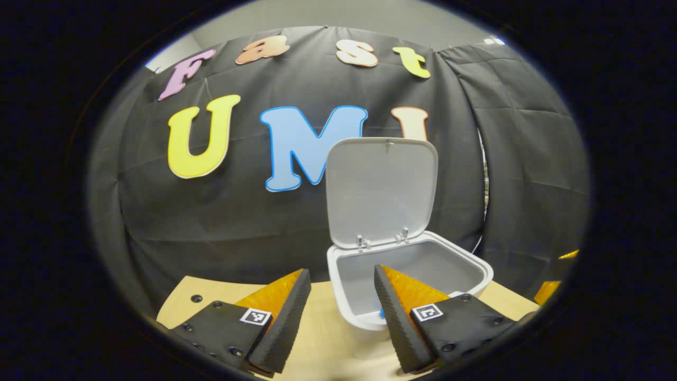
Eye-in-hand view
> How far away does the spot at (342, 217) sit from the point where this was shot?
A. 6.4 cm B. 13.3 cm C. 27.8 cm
C. 27.8 cm
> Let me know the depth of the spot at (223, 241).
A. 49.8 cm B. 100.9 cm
A. 49.8 cm
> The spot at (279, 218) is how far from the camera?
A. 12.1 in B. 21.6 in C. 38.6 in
B. 21.6 in
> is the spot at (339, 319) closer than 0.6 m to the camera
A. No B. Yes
B. Yes
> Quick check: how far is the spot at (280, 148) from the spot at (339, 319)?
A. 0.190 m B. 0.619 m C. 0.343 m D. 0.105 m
B. 0.619 m
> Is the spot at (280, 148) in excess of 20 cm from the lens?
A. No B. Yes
B. Yes
